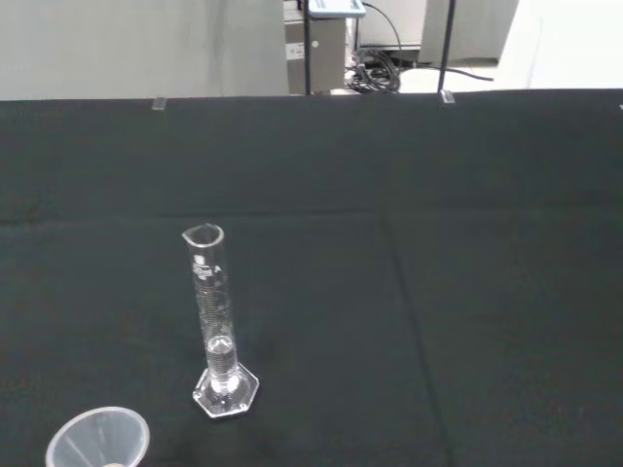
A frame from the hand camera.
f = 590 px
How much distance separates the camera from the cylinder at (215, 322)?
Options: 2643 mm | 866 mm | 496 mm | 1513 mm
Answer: 496 mm
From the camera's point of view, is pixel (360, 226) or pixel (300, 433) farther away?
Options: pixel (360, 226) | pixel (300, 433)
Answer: pixel (360, 226)
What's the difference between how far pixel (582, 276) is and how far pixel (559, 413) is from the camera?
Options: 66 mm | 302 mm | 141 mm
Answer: 141 mm
